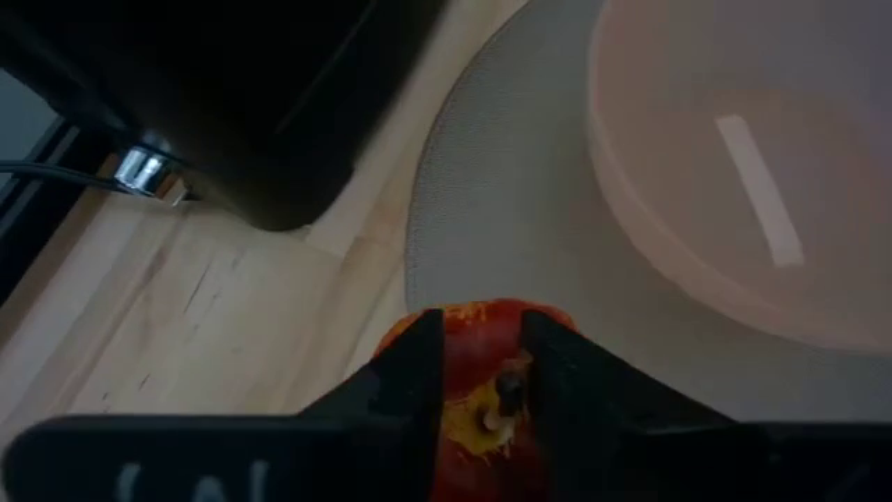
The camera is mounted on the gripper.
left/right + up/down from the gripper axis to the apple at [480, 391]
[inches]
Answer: Left: 0.1 in, down: 0.3 in
